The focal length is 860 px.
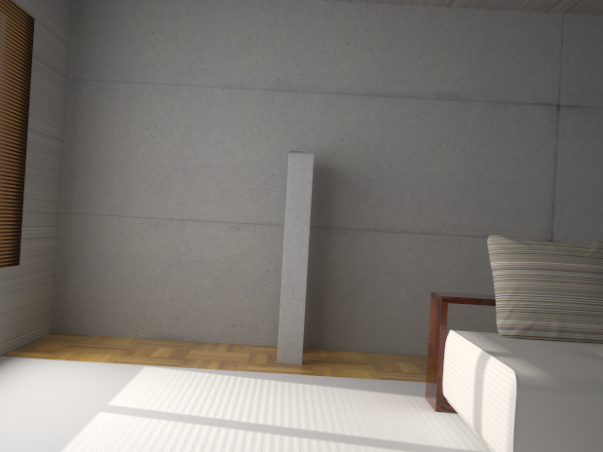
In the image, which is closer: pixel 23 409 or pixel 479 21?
pixel 23 409

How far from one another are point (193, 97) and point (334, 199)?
1.57 m

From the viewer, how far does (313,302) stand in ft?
25.5

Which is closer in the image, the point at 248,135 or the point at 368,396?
the point at 368,396

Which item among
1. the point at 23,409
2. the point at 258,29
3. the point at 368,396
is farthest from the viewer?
the point at 258,29

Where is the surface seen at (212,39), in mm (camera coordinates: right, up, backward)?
(-804, 1692, -7754)

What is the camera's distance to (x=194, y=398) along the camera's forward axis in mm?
5303

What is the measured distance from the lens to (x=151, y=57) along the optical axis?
774 cm

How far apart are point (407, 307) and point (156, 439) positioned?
3.90 m

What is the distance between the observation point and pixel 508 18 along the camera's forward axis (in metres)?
7.80

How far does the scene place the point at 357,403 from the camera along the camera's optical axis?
5.48m

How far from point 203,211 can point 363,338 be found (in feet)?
6.05

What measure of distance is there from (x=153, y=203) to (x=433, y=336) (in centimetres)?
321

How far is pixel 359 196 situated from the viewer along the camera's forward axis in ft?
25.5

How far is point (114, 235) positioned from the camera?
7742 millimetres

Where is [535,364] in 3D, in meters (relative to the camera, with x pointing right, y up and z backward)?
(1.09, -0.65, -4.09)

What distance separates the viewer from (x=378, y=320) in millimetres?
7786

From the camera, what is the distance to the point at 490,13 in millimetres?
7792

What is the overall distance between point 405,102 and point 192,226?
7.30 ft

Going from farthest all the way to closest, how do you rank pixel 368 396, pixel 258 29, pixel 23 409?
pixel 258 29 → pixel 368 396 → pixel 23 409

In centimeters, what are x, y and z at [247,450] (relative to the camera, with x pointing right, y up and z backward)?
(-26, -109, -420)

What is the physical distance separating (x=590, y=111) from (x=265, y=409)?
4424 millimetres
